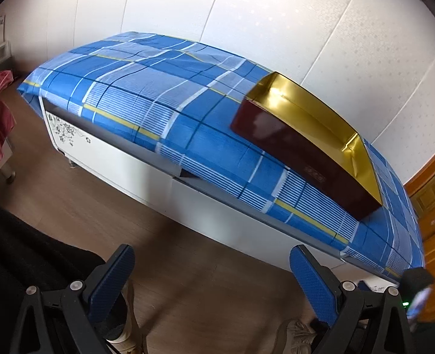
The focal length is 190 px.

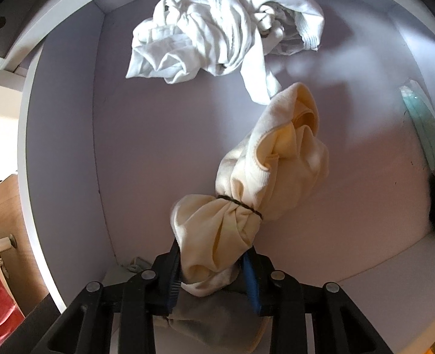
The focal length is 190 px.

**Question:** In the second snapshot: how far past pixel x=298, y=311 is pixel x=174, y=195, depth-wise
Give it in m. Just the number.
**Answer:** 0.118

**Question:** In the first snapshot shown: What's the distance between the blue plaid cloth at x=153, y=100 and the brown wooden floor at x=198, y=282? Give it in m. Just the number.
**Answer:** 0.486

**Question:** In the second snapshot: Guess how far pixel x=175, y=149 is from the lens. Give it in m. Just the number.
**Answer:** 0.167

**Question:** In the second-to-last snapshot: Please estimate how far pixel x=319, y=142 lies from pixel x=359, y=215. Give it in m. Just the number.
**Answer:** 0.181

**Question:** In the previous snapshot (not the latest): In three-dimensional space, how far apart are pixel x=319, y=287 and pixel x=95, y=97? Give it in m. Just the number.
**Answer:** 0.359

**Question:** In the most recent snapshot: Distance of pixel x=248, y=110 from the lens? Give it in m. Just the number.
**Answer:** 0.155

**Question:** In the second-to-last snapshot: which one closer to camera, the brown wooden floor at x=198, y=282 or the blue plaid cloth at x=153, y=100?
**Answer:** blue plaid cloth

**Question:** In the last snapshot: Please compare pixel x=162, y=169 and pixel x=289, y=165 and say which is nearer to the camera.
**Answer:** pixel x=289, y=165

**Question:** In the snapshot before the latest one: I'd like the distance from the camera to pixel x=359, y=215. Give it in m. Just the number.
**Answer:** 0.238

